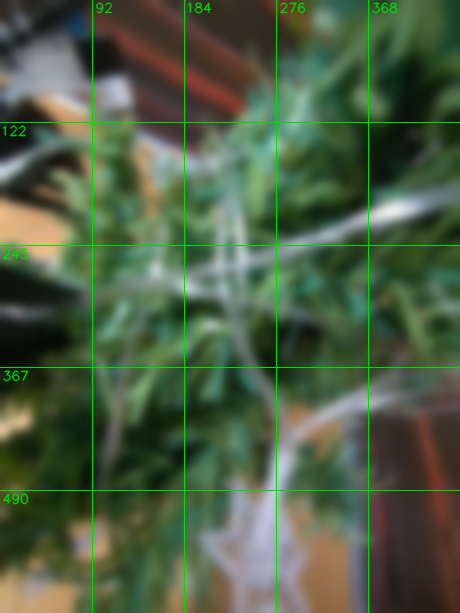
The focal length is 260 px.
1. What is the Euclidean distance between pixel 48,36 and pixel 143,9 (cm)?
34.0 centimetres
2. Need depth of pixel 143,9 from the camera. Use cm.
40.2 centimetres
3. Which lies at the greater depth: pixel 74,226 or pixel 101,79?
Pixel 101,79
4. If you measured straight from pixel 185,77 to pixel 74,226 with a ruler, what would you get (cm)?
52.0 centimetres
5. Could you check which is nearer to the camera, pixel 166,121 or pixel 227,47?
Pixel 227,47
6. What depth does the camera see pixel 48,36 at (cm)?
18.7 centimetres
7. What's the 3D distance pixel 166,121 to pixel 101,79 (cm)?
37.7 centimetres
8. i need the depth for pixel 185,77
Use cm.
46.6 centimetres
